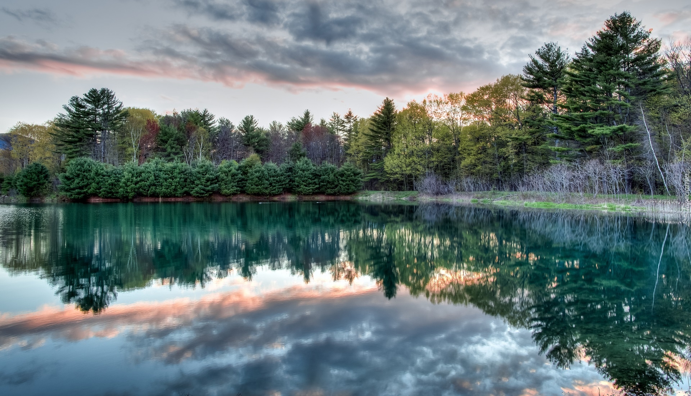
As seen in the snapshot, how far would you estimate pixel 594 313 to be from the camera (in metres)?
6.44

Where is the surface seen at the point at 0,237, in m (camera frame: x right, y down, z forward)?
(-13.22, 1.52, 13.85)

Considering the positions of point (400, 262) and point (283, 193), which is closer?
point (400, 262)

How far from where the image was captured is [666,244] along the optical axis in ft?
41.7

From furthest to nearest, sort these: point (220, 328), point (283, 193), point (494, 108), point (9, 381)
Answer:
point (283, 193) → point (494, 108) → point (220, 328) → point (9, 381)

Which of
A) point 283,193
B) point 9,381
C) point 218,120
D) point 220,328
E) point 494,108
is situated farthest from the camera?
point 218,120

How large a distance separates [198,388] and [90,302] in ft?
13.9

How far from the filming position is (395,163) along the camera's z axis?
45.9 meters

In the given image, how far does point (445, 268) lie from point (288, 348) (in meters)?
6.17

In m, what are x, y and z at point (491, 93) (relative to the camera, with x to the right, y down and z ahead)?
(15.76, -11.32, 39.19)

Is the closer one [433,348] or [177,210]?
[433,348]

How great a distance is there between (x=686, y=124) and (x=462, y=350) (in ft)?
93.4

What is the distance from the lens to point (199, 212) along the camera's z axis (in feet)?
86.3

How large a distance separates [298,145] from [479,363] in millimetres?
50350

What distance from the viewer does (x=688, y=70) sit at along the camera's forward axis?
2447cm

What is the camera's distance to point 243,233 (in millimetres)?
15859

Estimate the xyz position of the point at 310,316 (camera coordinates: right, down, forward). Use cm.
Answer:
(-62, 207, 634)

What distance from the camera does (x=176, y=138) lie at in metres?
52.5

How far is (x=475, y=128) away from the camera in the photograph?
41.3 m

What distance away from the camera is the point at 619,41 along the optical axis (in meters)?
27.4

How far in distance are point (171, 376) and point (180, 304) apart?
278 centimetres

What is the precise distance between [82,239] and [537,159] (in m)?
36.4

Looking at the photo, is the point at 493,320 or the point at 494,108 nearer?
the point at 493,320
